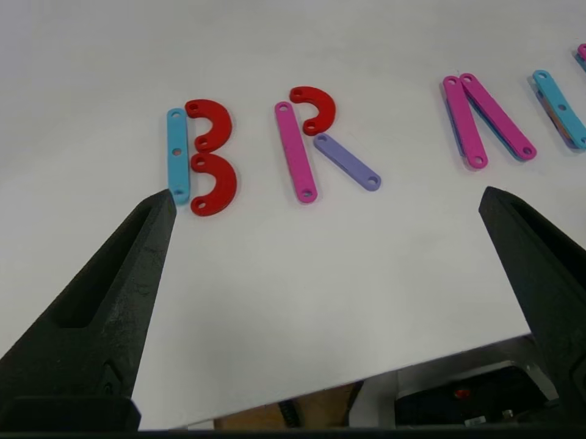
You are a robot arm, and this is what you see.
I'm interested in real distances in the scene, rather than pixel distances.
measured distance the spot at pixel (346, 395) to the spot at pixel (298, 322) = 6.7cm.
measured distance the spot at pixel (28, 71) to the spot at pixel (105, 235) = 26.3cm.
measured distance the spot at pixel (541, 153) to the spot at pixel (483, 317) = 19.5cm.
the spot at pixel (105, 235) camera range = 36.2cm.
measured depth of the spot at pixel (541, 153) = 39.9cm.
